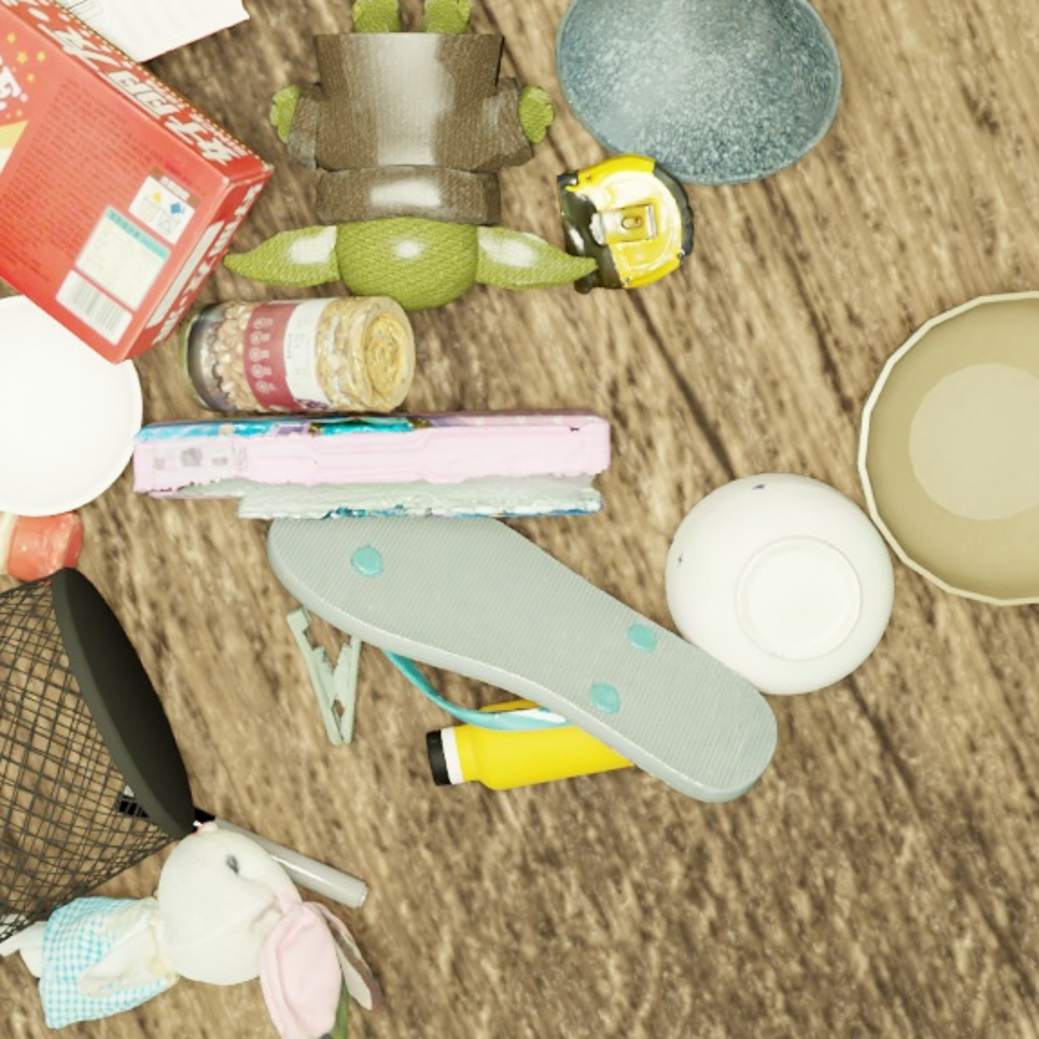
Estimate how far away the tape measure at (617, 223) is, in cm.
82.4
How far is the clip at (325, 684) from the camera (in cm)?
86.6
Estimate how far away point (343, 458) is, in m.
0.796
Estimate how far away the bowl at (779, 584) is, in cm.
82.9
